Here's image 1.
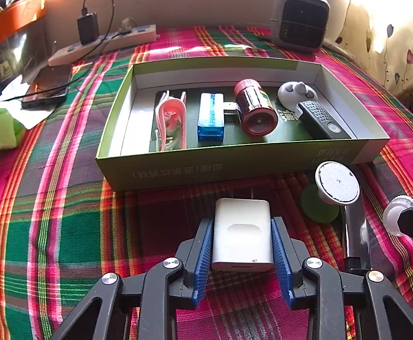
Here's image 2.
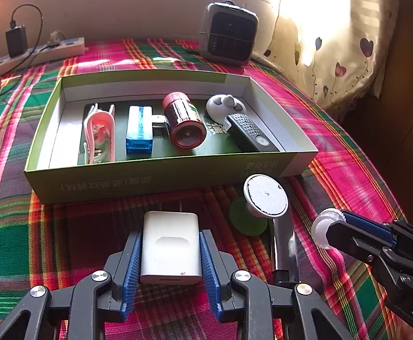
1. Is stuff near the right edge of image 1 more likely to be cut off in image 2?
no
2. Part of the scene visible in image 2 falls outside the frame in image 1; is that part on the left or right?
right
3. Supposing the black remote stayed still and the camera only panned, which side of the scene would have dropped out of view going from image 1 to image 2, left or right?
left
